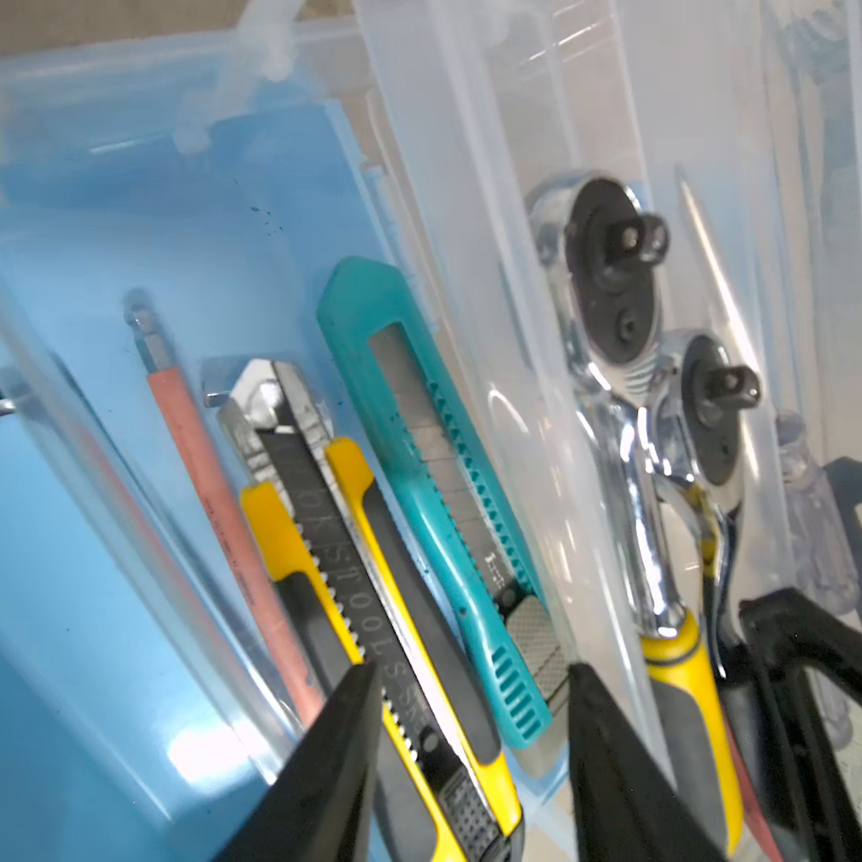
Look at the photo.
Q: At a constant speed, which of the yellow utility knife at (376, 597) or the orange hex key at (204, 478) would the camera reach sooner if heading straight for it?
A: The yellow utility knife
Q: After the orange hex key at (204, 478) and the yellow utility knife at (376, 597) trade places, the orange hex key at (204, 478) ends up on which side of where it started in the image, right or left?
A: Right
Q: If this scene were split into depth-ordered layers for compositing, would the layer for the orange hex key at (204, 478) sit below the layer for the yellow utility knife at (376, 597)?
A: Yes
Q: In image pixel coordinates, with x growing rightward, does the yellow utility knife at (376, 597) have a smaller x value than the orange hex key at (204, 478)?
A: No
